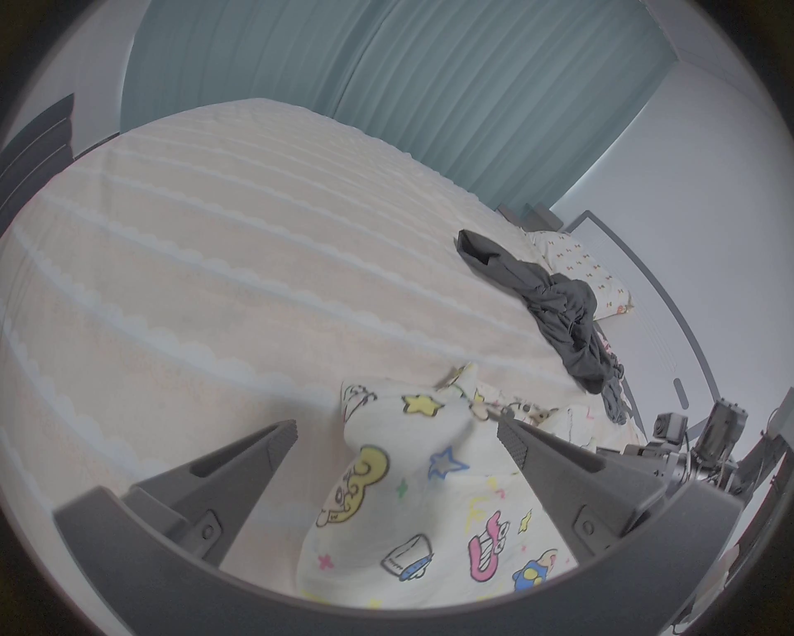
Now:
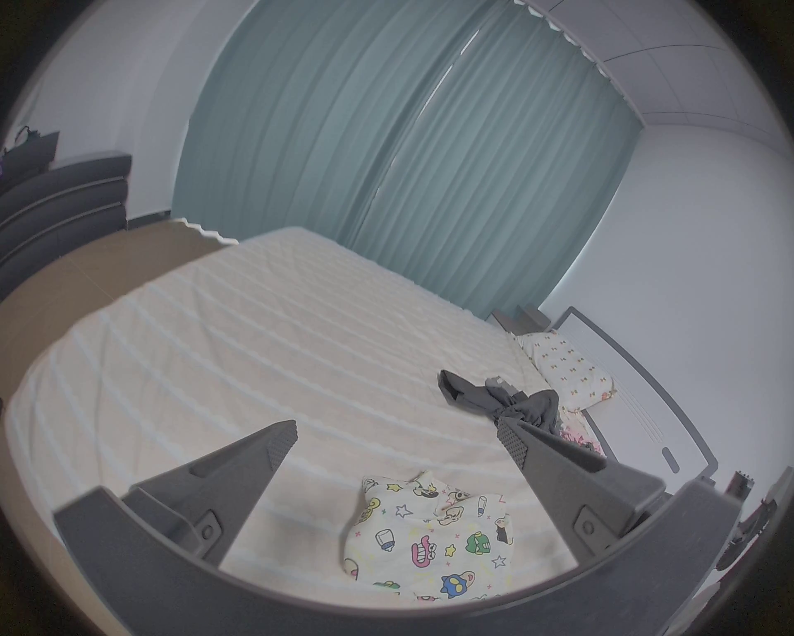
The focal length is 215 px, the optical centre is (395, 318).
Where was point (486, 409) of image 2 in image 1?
[524, 285]
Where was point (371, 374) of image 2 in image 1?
[357, 217]
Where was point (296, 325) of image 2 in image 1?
[240, 159]
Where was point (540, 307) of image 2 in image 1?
[552, 208]
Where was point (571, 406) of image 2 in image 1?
hidden
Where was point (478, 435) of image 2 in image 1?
[516, 320]
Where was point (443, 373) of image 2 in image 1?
[463, 234]
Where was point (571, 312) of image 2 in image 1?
[587, 216]
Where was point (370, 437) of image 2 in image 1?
[357, 302]
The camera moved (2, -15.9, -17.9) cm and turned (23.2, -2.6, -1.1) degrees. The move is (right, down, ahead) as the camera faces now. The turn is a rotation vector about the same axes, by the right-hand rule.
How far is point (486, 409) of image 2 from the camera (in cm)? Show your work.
In image 1: (524, 285)
Lens distortion: too large to triangulate
Estimated depth ≈ 54.1 cm
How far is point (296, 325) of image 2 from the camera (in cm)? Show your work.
In image 1: (240, 159)
Lens distortion: too large to triangulate
Estimated depth ≈ 52.3 cm
